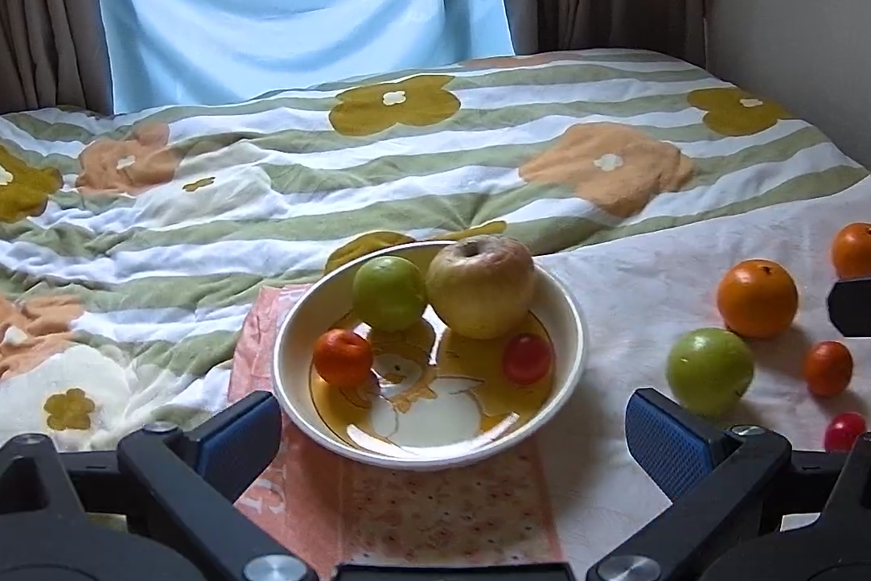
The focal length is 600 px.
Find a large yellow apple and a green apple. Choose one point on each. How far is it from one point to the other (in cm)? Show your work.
Large yellow apple: pixel (481, 286), depth ≈ 36.7 cm
Green apple: pixel (388, 291), depth ≈ 39.2 cm
Difference in the image plane ≈ 6.0 cm
Depth difference = 39.2 - 36.7 = 2.5 cm
Distance = √(difference in the image plane² + depth difference²) = √(6.0² + 2.5²) = 6.5 cm
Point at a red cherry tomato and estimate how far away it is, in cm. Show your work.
Location: (527, 358)
Edges: (527, 331), (527, 386)
Size in pixels = 386 - 331 = 55 px
Actual size ≈ 3.4 cm
Distance = focal length × actual size / size in pixels = 600 × 3.4 / 55 = 37.1 cm
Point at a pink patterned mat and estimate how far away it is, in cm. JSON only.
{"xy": [433, 507], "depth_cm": 30.9}
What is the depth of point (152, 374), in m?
0.67
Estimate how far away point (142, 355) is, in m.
0.70
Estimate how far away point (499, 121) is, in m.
1.10
